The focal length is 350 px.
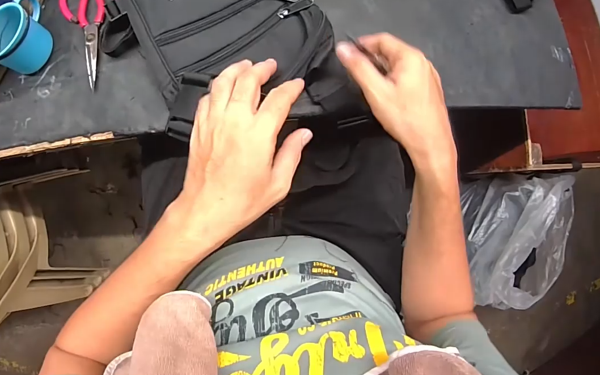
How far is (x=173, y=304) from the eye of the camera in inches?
10.49

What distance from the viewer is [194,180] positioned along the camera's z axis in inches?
11.60

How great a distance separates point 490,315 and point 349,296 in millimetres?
1361

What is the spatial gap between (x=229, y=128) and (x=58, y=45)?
0.286 m

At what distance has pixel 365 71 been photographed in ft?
1.058

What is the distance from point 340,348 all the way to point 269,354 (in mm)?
57

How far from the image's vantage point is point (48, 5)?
0.339 metres

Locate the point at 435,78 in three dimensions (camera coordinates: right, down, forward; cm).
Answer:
(14.2, -10.7, 32.3)

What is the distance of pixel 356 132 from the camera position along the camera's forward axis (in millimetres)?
469

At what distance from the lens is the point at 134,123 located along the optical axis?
363mm

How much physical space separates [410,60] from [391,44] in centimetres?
3.2

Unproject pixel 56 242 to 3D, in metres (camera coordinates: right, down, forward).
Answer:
(-0.938, 0.225, 1.101)

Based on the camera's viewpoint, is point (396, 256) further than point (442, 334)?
Yes

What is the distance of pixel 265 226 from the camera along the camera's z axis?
493 millimetres

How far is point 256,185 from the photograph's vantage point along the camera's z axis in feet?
0.967

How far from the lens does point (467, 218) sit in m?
0.812

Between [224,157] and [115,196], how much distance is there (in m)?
1.021

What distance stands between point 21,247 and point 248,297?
64.6 cm

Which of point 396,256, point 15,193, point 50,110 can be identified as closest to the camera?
point 50,110

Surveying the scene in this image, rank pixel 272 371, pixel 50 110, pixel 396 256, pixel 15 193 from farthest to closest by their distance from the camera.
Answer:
pixel 15 193, pixel 396 256, pixel 50 110, pixel 272 371

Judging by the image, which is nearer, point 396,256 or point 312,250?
point 312,250

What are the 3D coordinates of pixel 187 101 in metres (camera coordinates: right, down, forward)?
(-0.115, -0.090, 0.342)
